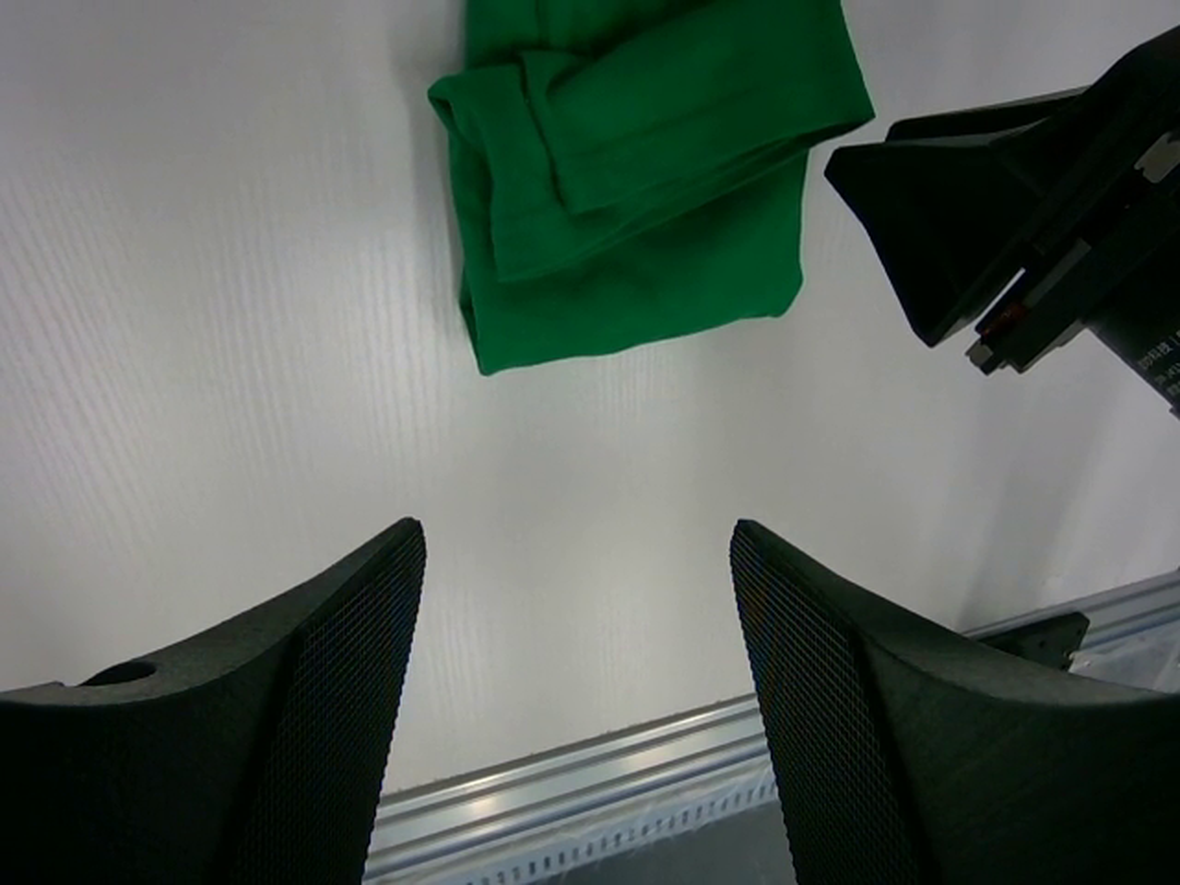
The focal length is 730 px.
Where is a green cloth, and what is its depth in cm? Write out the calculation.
Location: (633, 137)
Edge pixels: (451, 191), (843, 132)
Size in pixels = √((843 − 451)² + (191 − 132)²) = 396 px
Physical size ≈ 15.0 cm
Distance = focal length × physical size / size in pixels = 730 × 15.0 / 396 = 27.7 cm
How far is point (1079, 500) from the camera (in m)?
0.53
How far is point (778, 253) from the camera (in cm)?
30.1
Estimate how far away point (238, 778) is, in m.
0.07
